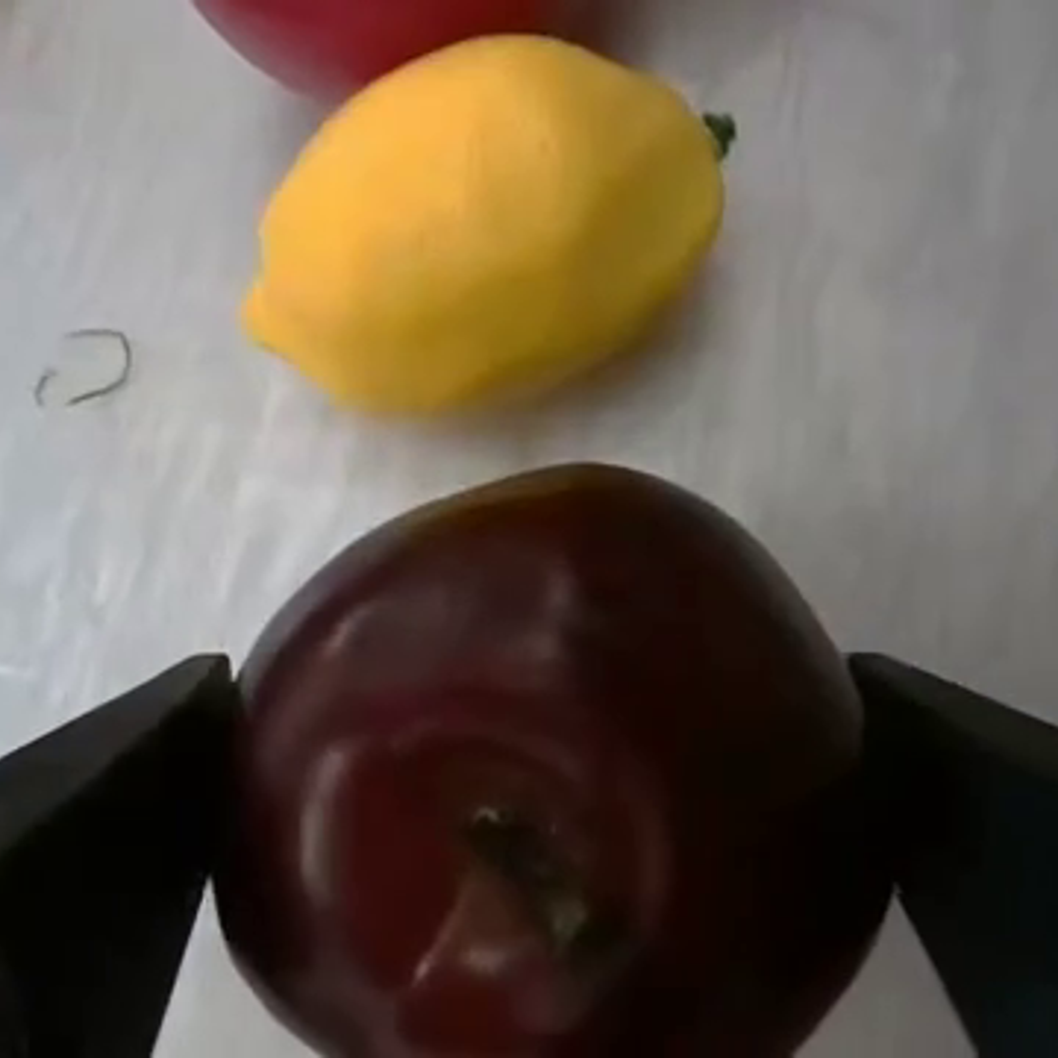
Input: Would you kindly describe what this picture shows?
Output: A black two-jawed gripper holds a dark red apple above a pale surface, with a yellow lemon and part of another red object beyond it.
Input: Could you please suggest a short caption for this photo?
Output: Gripper holding fruit
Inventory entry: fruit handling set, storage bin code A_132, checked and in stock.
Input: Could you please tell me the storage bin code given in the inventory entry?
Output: The storage bin code is A_132.
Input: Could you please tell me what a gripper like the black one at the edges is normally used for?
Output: It is normally used for grasping and picking up objects.
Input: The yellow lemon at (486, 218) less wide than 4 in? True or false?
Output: True.
